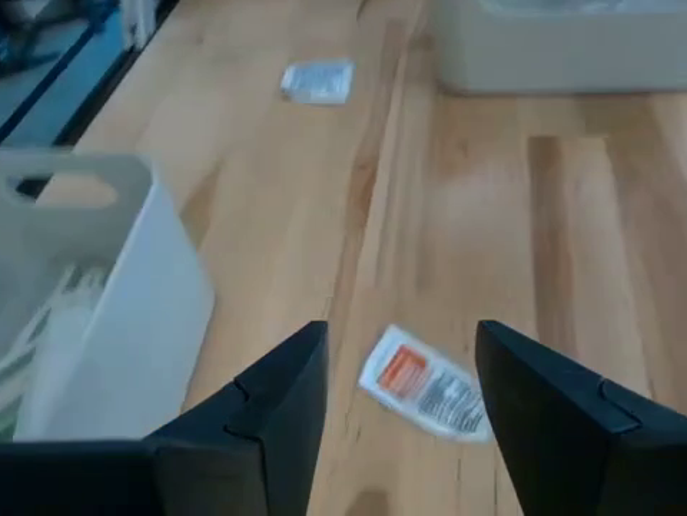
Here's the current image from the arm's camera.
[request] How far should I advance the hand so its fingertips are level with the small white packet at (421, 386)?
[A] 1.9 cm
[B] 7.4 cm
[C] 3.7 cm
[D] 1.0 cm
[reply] B
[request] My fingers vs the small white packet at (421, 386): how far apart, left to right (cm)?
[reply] 1.4 cm right
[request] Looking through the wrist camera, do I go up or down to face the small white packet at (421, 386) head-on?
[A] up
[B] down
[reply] B
